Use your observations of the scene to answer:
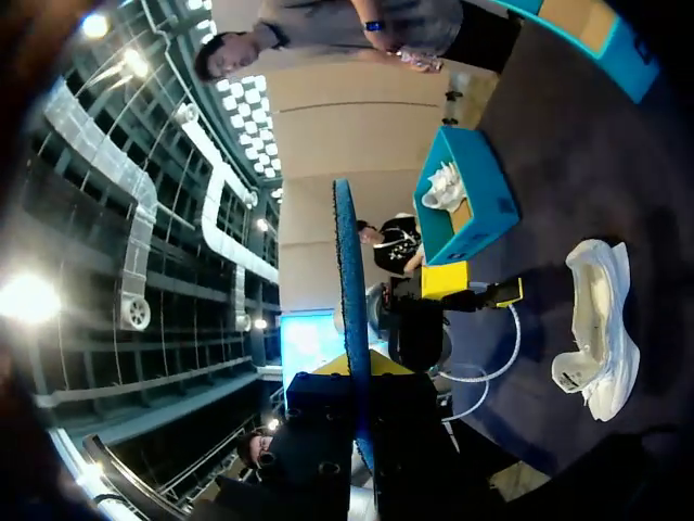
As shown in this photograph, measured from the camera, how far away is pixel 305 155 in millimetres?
2118

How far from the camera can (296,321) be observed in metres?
1.861

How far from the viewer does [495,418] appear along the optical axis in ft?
1.682

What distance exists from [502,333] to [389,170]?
86.64 inches

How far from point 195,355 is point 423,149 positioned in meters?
7.077

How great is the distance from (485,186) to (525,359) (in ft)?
1.433

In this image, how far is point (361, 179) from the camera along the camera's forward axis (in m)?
2.311

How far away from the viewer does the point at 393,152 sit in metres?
2.226

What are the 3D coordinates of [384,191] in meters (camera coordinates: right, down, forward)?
(0.230, -0.784, 2.286)

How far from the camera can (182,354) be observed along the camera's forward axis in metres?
4.369

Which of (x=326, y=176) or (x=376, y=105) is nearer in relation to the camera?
(x=376, y=105)

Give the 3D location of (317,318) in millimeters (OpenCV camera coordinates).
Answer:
(-383, 438, 1883)

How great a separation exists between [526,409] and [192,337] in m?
6.928

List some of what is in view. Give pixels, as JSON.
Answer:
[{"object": "insole", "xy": [348, 315]}, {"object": "shoe", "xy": [595, 327]}]

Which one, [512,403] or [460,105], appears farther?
[460,105]

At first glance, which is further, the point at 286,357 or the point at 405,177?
the point at 405,177

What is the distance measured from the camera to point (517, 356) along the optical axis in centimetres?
45.8

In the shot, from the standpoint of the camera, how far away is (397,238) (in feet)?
6.151
